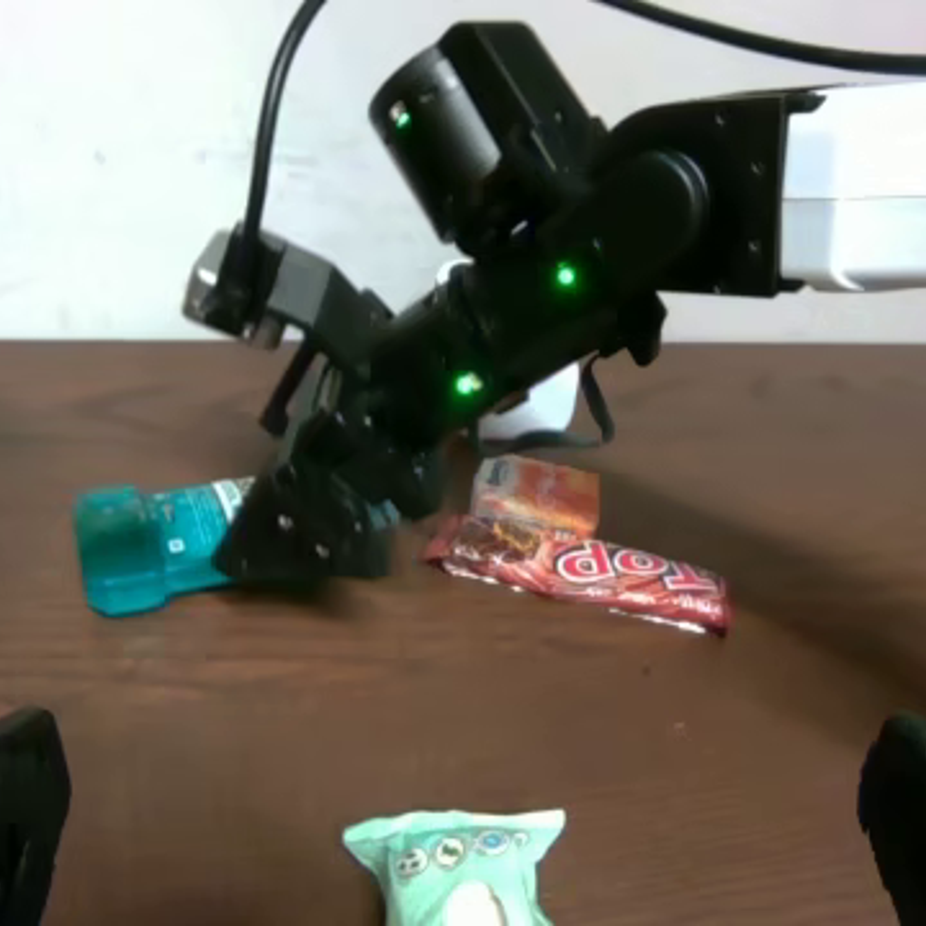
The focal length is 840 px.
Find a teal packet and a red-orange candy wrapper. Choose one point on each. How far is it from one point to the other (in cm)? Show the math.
Teal packet: pixel (448, 860), depth ≈ 30.2 cm
Red-orange candy wrapper: pixel (569, 567), depth ≈ 46.9 cm
Gap across the image ≈ 10.9 cm
Depth gap = 46.9 − 30.2 = 16.7 cm
Straight-line distance = √(gap across the image² + depth gap²) = √(10.9² + 16.7²) = 19.9 cm
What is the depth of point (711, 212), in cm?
25.7
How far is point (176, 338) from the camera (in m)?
0.645
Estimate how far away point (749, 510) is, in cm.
56.6
